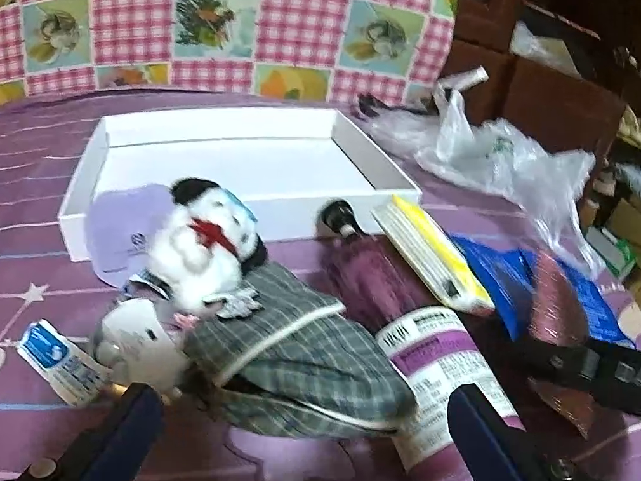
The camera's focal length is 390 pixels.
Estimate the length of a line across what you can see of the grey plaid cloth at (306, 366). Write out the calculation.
Physical size ≈ 6.5 cm
Edges: (245, 428), (352, 321)
Size in pixels = √((352 - 245)² + (428 - 321)²) = 151 px
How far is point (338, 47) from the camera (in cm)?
50.8
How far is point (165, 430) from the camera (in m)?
0.168
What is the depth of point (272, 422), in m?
0.150
